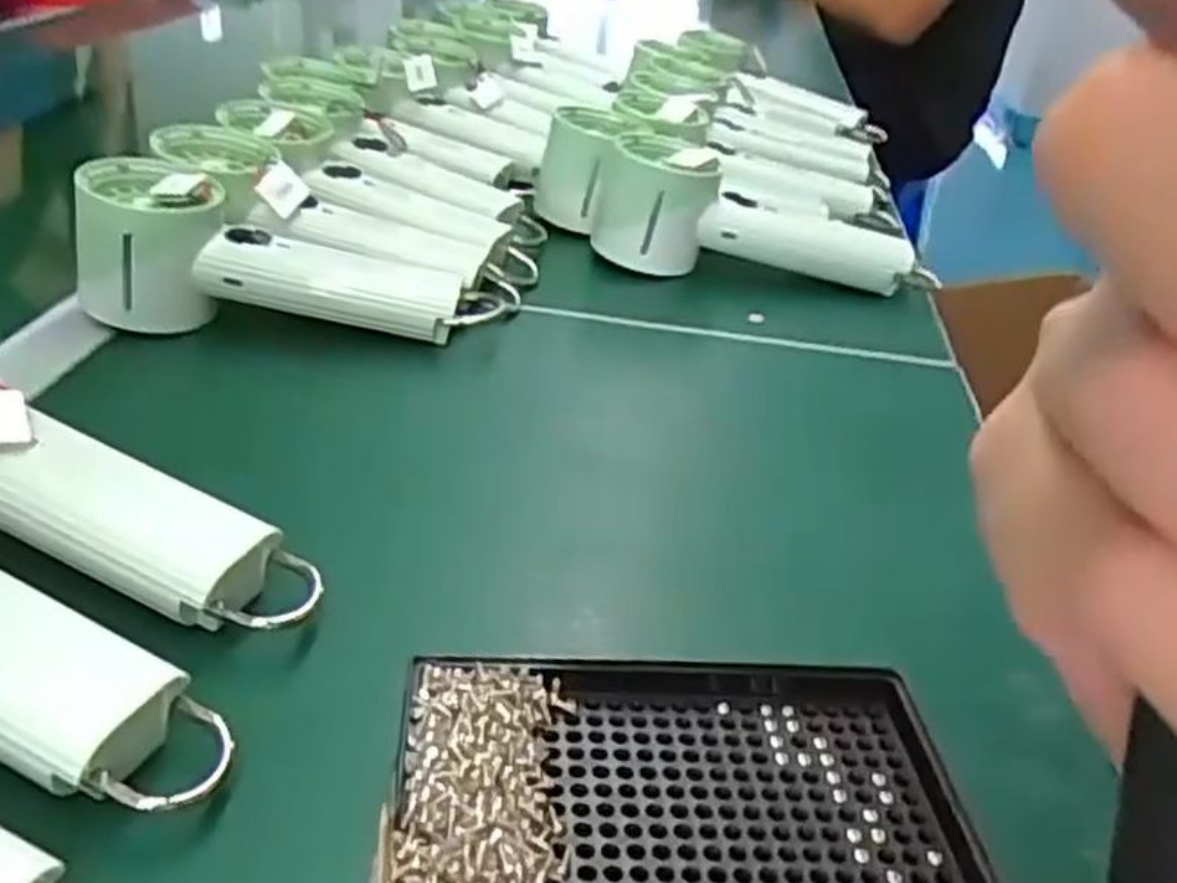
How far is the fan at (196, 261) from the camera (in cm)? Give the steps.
Opposite edges: (75, 275), (511, 285)
True size ≈ 20.9 cm
Size in pixels = √((511 − 75)² + (285 − 275)²) = 436 px
Focal length ≈ 1040 px
Depth = focal length × true size ÷ size in pixels = 1040 × 20.9 ÷ 436 = 49.9 cm
